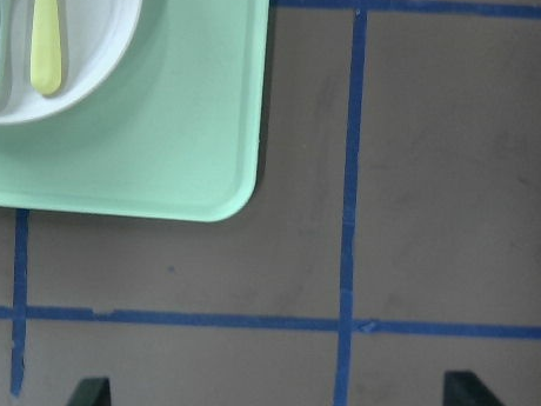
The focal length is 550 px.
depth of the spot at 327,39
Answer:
The depth is 40 centimetres.
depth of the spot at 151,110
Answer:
The depth is 39 centimetres.
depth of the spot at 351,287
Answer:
The depth is 42 centimetres.
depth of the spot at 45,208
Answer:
The depth is 38 centimetres.
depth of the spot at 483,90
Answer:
The depth is 41 centimetres.
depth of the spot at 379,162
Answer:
The depth is 41 centimetres.
